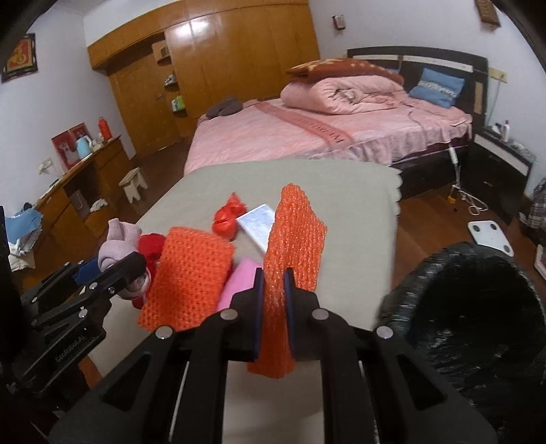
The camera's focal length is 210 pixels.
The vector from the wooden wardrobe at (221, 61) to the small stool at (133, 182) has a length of 218.1 centimeters.
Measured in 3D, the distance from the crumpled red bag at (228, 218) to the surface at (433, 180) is 131.7 centimeters.
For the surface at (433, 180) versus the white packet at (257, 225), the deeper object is the surface at (433, 180).
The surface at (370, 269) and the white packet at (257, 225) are 17.6 centimeters apart.
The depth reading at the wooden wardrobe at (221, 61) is 234.3 centimeters.
